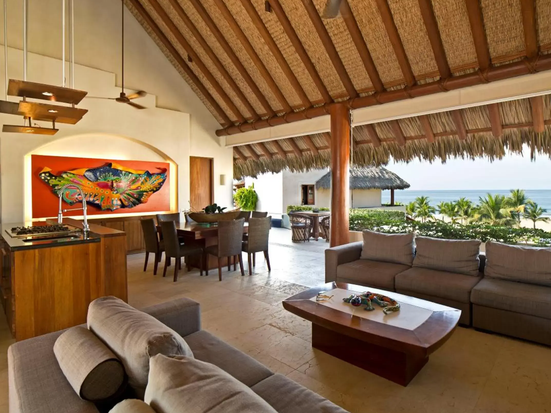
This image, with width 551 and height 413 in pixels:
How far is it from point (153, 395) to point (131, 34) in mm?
8258

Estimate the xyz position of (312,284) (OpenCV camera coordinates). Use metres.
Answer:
(0.55, 1.11, 4.82)

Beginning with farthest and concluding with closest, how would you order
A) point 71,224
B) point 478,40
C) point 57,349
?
1. point 71,224
2. point 478,40
3. point 57,349

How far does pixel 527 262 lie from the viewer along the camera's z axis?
118 inches

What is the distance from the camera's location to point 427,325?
2211 millimetres

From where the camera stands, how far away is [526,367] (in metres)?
2.35

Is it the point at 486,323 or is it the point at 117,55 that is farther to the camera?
the point at 117,55

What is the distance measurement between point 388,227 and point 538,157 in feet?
8.17

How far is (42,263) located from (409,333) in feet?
10.1

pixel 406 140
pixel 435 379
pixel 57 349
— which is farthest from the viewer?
pixel 406 140

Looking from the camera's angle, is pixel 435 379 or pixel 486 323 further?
pixel 486 323

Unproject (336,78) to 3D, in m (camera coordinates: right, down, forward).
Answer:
(1.06, -2.18, 5.73)

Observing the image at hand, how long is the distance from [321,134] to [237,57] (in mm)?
2247

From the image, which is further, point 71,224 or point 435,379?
point 71,224

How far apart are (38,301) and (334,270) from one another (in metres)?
2.93

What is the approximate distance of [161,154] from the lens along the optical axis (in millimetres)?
8002

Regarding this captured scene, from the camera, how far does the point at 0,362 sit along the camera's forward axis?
2887 millimetres

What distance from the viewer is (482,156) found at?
527 centimetres

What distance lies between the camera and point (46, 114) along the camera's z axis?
3.69 meters

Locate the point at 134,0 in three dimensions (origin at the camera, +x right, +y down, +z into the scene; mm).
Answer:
(-2801, -4154, 7214)

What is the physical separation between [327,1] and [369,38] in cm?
243

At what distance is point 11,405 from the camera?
1583 mm

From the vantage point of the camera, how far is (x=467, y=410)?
6.34ft
